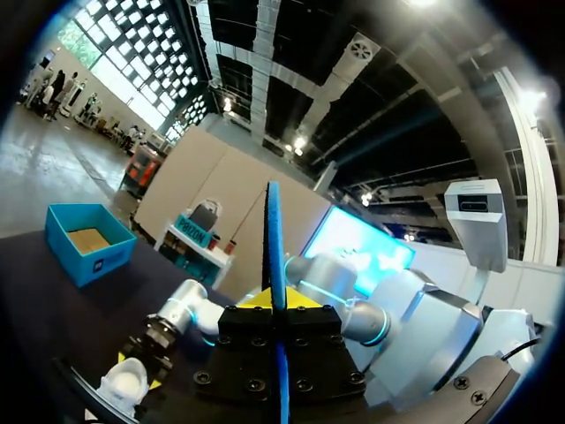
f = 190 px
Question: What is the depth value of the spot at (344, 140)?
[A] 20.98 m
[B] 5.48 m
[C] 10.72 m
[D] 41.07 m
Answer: [B] 5.48 m

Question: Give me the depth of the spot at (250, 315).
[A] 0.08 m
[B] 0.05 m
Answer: [A] 0.08 m

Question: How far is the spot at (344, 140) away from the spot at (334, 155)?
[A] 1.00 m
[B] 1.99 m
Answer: [A] 1.00 m

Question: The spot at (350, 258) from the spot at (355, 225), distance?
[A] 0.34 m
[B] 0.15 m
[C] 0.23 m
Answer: [A] 0.34 m

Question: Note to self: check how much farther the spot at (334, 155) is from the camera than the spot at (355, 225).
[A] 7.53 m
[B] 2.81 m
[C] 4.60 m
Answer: [C] 4.60 m

